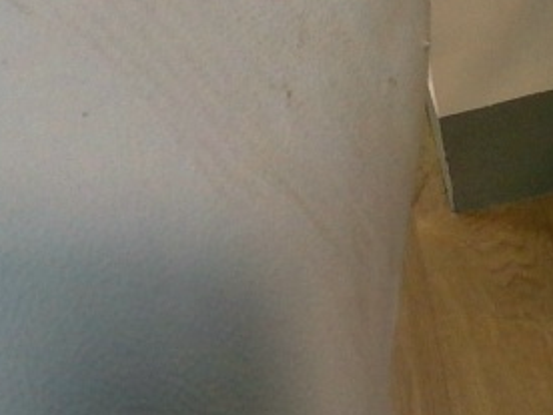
Question: Which is more close to camera, the pale blue slide sandal at pixel (5, 289) or pixel (539, 273)?
Answer: pale blue slide sandal at pixel (5, 289)

Question: Which is more close to camera, pixel (525, 223) or pixel (117, 161)?
Answer: pixel (117, 161)

Question: Which is more close to camera, pixel (547, 413) or pixel (1, 177)?
Answer: pixel (1, 177)

Question: What distance is pixel (327, 207) from the camera at? I need it in inches. Just the number.
Answer: 2.8

Question: What is the depth value of pixel (315, 91)? I need it in inches. Just the number.
Answer: 2.8

